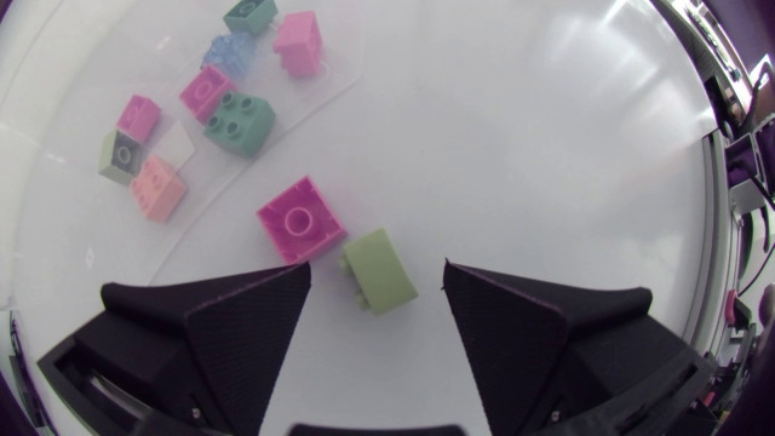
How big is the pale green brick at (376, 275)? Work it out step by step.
True span: about 3.0 cm
Edge pixels: (358, 239), (392, 307)
Apparent span = sqrt((392 - 358)^2 + (307 - 239)^2) = 76 px
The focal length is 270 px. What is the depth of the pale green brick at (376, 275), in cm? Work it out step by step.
Depth = focal length * true span / apparent span = 270 * 3.0 / 76 = 10.7 cm
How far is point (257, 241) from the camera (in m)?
0.140
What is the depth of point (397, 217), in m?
0.141
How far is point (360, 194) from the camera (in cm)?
14.5
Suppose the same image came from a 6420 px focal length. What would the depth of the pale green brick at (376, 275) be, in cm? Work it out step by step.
Depth = focal length * true span / apparent span = 6420 * 3.0 / 76 = 253.4 cm
